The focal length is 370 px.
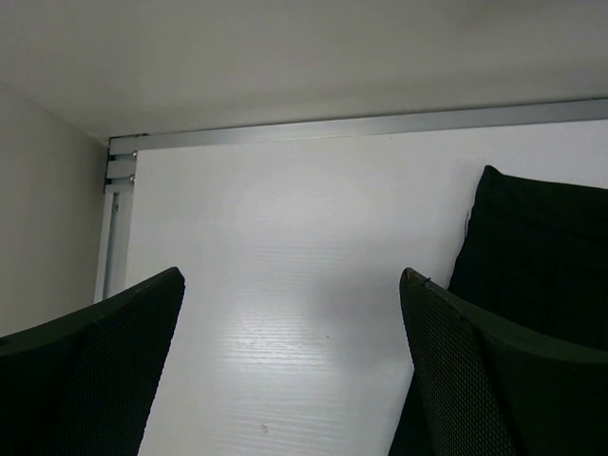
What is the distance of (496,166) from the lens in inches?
14.14

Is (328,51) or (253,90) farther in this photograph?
(253,90)

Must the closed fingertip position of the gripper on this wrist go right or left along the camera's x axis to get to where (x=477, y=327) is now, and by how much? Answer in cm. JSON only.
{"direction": "right", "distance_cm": 4.6}

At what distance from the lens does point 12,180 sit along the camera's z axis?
34.4 centimetres

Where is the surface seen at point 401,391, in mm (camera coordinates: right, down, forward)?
(86, 142, 329)

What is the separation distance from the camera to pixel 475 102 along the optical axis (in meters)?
0.379

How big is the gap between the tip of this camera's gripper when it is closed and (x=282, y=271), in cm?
22.2

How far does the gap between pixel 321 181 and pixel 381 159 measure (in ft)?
0.213

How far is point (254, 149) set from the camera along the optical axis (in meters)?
0.404

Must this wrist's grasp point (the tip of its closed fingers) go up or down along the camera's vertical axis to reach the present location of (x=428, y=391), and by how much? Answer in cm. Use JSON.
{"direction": "down", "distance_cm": 3.2}

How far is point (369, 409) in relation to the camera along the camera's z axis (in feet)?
1.085

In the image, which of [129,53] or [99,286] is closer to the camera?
[129,53]

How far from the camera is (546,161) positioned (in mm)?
353

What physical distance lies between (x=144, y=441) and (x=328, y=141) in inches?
13.79

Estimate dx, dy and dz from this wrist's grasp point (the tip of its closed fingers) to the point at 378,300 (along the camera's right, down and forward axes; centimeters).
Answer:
(7.6, 4.8, 20.0)

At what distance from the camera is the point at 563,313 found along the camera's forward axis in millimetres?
315

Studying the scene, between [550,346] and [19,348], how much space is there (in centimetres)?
10.3

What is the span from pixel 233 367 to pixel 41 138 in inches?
11.86

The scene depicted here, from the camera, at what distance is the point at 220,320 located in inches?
14.54

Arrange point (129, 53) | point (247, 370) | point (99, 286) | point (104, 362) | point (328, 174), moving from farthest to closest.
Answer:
point (99, 286) > point (328, 174) > point (247, 370) > point (129, 53) > point (104, 362)

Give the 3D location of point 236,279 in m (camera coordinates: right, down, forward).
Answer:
(-0.068, 0.048, 0.376)

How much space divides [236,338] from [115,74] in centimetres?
26.7

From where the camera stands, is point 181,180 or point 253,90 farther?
point 181,180

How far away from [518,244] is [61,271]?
460 millimetres

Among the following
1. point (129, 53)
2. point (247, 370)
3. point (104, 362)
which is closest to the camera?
point (104, 362)

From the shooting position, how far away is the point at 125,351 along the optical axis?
3.98 inches

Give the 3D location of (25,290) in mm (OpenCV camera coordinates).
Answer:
(-267, 56, 353)
